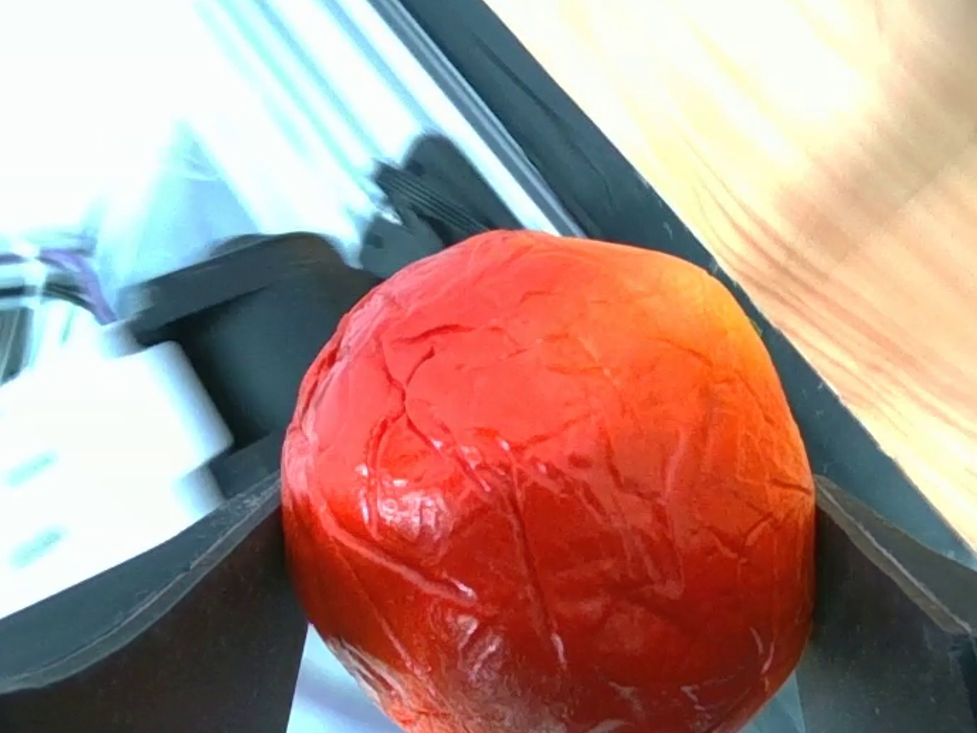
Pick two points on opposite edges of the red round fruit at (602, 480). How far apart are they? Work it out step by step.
Physical size ~ 7.0 cm
Opposite edges: (339, 656), (773, 367)
Size in pixels = sqrt((773 - 339)**2 + (656 - 367)**2) = 521 px
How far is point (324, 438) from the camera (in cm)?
12.0
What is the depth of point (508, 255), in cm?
12.6
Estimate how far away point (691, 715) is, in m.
0.11
